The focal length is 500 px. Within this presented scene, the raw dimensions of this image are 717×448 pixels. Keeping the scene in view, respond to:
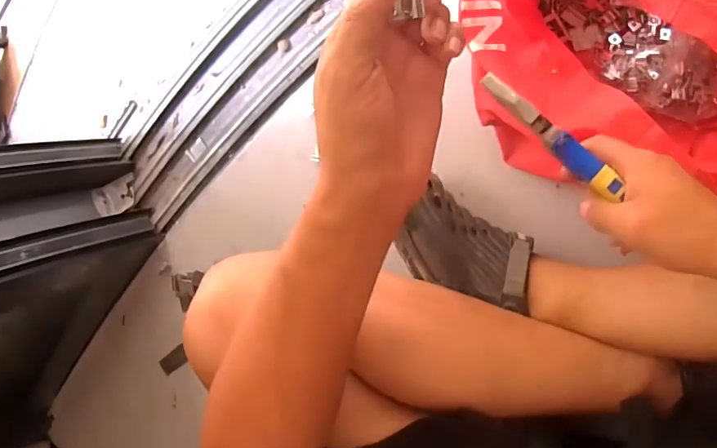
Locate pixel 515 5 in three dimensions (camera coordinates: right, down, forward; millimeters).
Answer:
(134, -202, 411)

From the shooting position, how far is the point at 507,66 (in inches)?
17.15

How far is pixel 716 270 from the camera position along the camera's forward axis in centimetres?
24.5

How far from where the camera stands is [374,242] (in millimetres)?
294

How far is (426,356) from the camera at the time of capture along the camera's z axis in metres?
0.39

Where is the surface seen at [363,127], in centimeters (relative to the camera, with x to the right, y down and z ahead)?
(0.2, -4.9, 25.4)

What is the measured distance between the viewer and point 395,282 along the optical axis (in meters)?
0.44

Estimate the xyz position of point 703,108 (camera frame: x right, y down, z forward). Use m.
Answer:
(0.344, -0.126, 0.414)

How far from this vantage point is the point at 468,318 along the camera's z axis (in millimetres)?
416

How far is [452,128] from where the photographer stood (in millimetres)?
544

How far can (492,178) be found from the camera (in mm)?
541

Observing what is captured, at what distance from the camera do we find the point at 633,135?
1.141 ft
